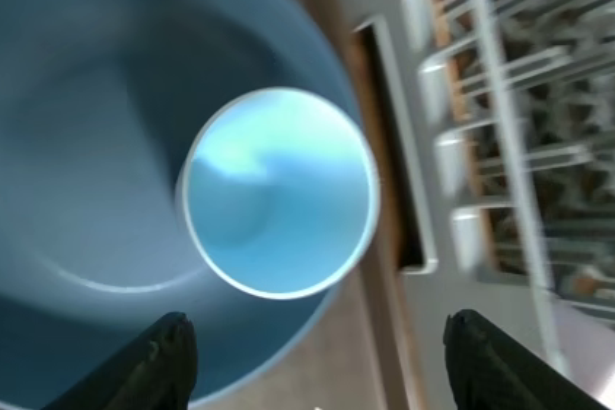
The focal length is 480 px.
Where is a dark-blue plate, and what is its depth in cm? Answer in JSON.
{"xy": [8, 155], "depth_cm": 20.8}
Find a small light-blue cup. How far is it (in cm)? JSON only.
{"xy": [281, 190], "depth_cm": 23.2}
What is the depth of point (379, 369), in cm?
28.1
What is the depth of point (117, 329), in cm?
21.7
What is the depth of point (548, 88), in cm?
35.4
